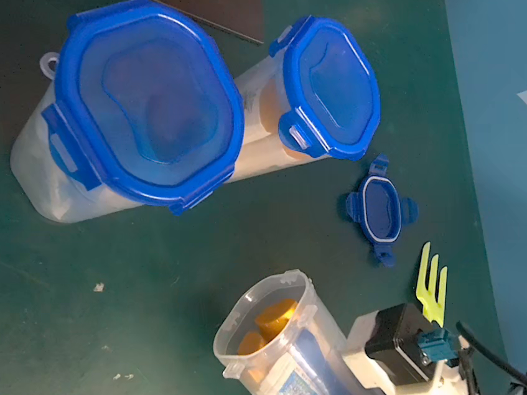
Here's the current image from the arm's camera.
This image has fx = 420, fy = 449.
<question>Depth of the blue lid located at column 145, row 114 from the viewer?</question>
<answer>18 cm</answer>
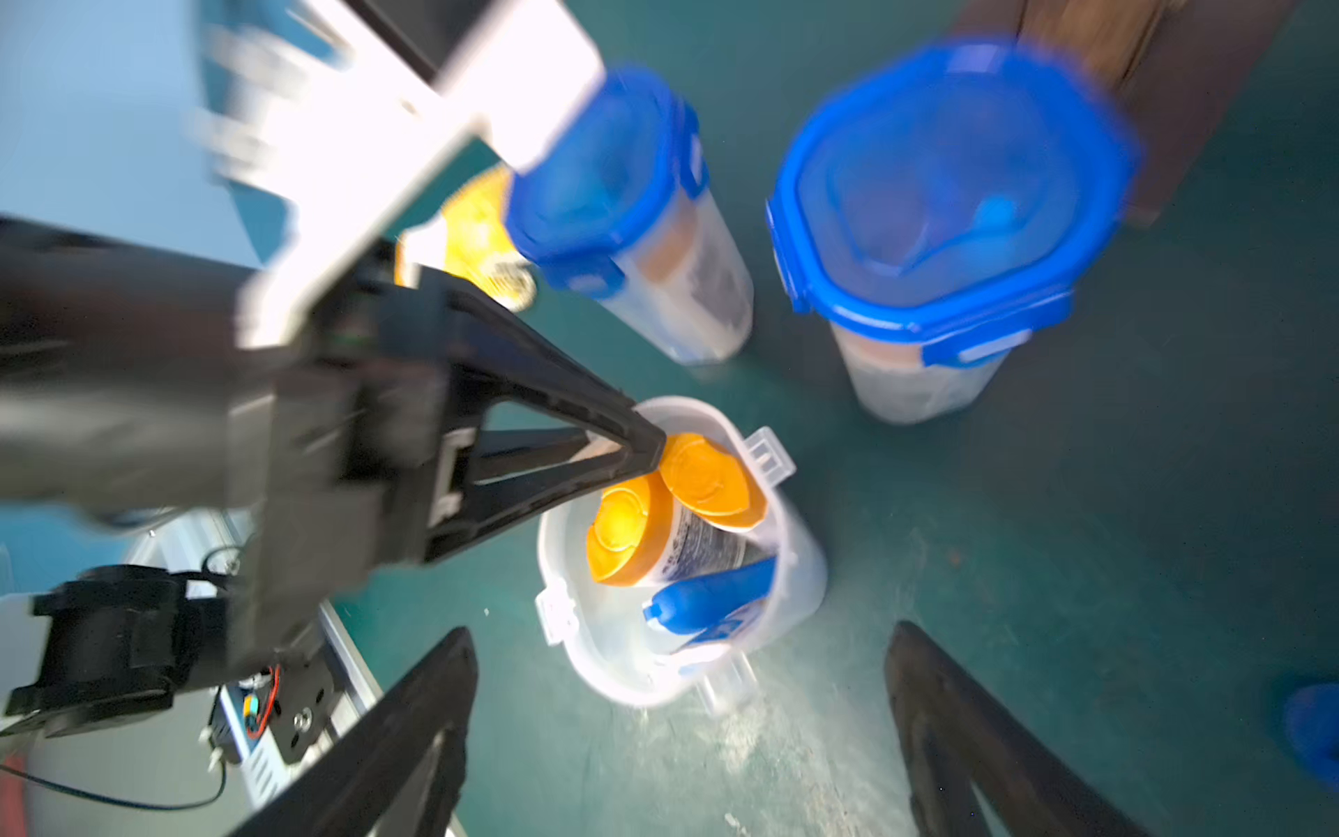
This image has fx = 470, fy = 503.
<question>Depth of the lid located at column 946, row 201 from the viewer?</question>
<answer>14 cm</answer>
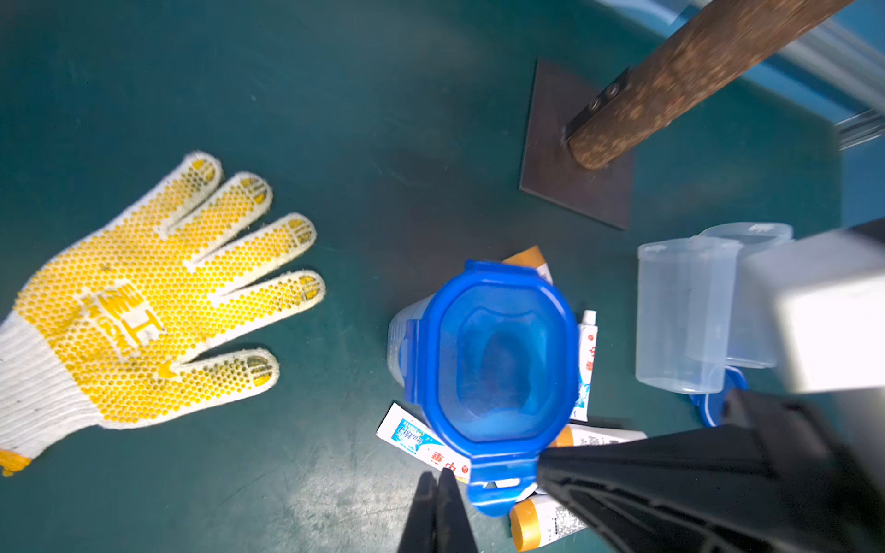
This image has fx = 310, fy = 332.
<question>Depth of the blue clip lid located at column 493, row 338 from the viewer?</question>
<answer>14 cm</answer>
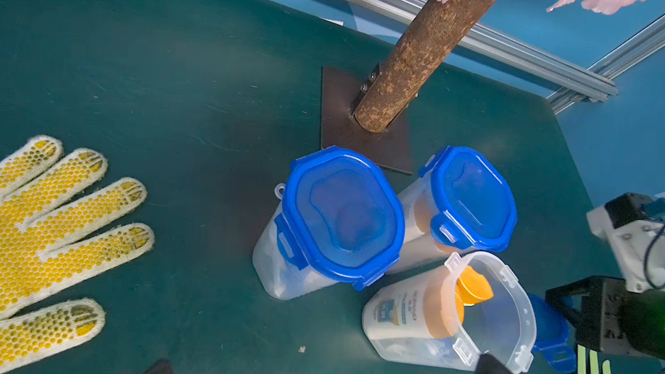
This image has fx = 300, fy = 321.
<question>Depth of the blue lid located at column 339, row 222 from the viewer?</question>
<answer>19 cm</answer>
